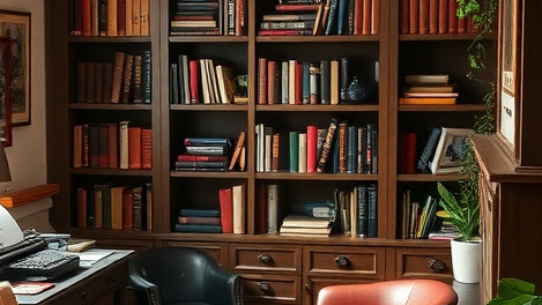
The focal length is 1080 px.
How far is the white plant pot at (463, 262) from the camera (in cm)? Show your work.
Edges: (466, 240), (466, 285)
Physical span ≈ 20.5 cm
Span in pixels = 285 - 240 = 45 px
Distance = focal length × physical span / span in pixels = 1080 × 20.5 / 45 = 492.0 cm
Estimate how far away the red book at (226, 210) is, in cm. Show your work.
Edges: (225, 188), (227, 233)
Physical span ≈ 25.9 cm
Span in pixels = √((227 - 225)² + (233 - 188)²) = 45 px
Distance = focal length × physical span / span in pixels = 1080 × 25.9 / 45 = 621.6 cm
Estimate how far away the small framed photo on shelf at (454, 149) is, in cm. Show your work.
Edges: (458, 128), (443, 175)
Physical span ≈ 26.8 cm
Span in pixels = √((458 - 443)² + (175 - 128)²) = 49 px
Distance = focal length × physical span / span in pixels = 1080 × 26.8 / 49 = 590.7 cm
